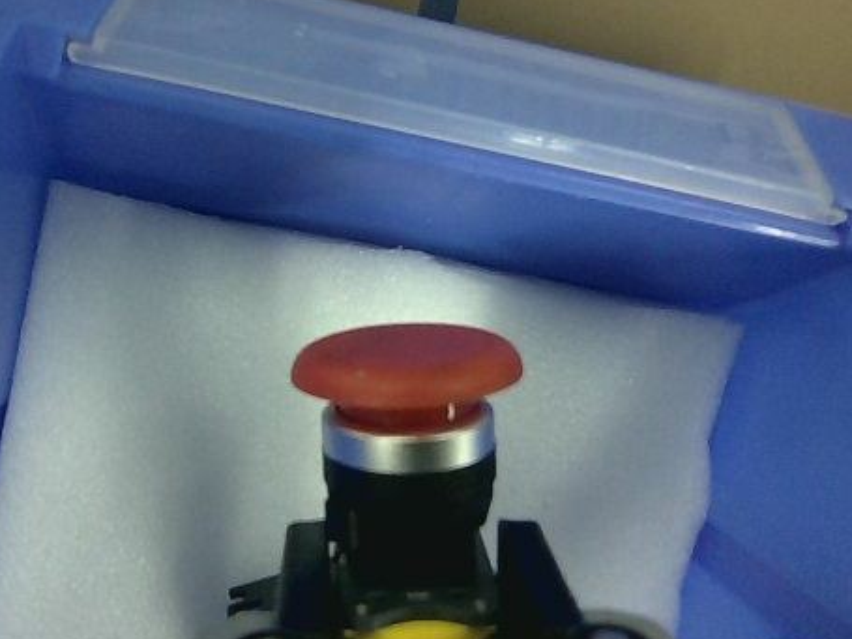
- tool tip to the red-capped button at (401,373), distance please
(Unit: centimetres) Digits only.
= 4.7
